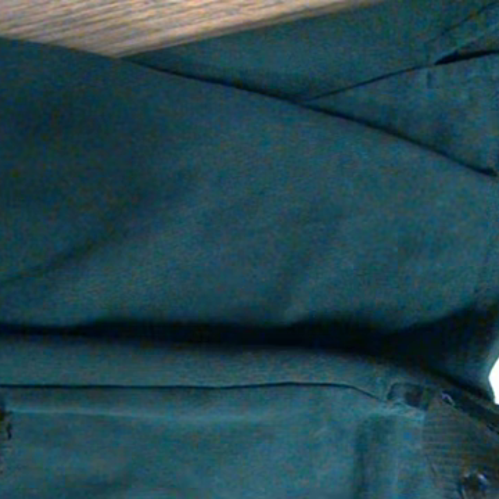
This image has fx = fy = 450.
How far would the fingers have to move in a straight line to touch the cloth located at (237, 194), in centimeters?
Close to 12.6 centimeters.

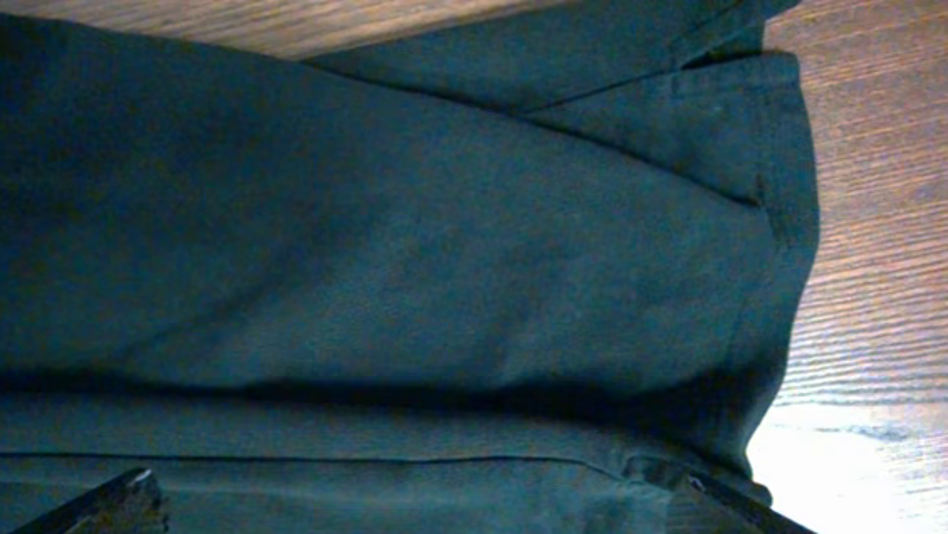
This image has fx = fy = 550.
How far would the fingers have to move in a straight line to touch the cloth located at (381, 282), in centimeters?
Close to 12.0 centimeters.

